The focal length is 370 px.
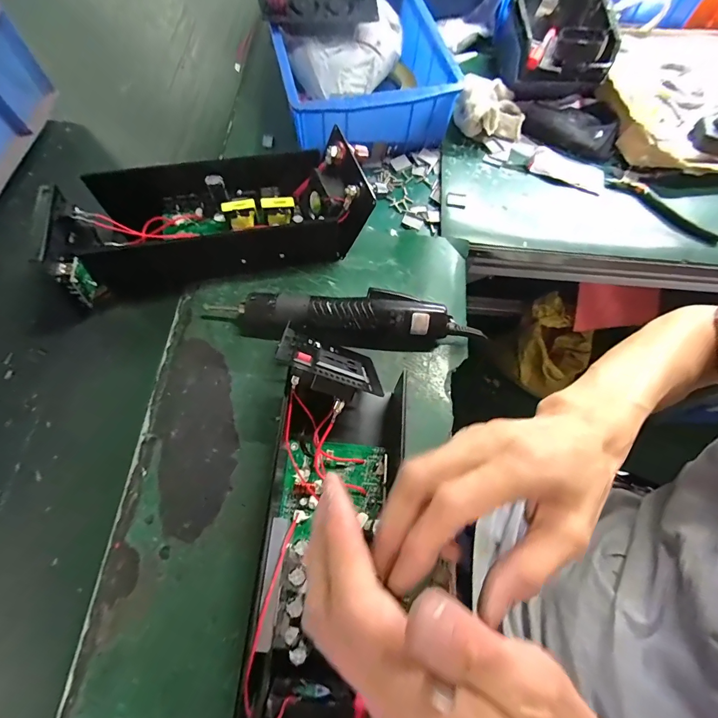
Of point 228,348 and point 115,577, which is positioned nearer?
point 115,577

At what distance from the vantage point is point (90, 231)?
37.5 centimetres

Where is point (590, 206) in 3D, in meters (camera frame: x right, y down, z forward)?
(0.291, -0.191, 0.469)

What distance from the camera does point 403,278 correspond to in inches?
16.21

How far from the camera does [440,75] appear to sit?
0.439 m

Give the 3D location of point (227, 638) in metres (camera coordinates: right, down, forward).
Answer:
(-0.099, 0.212, 0.283)

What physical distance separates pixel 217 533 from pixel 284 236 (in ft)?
0.911

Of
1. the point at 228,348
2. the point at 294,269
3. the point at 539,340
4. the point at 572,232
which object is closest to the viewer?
the point at 228,348

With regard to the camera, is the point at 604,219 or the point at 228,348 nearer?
the point at 228,348

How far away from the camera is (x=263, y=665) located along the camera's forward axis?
0.237 metres

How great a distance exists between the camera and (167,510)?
31.4 cm

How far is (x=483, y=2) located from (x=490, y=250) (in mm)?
386

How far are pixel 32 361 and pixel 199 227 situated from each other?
0.693ft

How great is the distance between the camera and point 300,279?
408 millimetres

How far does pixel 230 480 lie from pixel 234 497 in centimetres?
1.4

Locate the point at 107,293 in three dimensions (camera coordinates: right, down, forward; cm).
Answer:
(-26.2, -6.9, 38.9)

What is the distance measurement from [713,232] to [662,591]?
1.323 ft

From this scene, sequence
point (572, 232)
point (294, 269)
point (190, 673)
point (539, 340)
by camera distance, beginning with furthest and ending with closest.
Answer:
1. point (539, 340)
2. point (572, 232)
3. point (294, 269)
4. point (190, 673)

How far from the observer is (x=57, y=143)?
1.548ft

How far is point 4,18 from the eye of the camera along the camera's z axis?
0.393m

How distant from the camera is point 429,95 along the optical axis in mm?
409

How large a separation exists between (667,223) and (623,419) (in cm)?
35.8

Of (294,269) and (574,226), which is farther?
(574,226)
